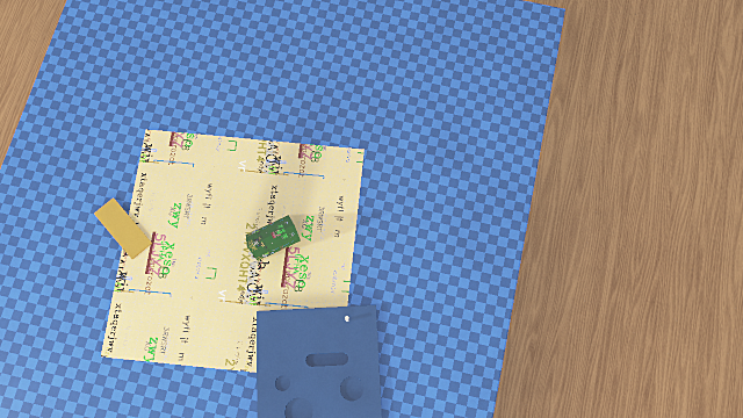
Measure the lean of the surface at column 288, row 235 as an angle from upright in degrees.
1 degree.
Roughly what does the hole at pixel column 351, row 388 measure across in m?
0.03 m.
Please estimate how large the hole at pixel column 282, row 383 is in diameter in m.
0.02 m.
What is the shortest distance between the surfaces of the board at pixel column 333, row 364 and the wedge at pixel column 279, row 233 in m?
0.07 m.
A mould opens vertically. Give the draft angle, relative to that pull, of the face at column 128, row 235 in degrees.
90 degrees.
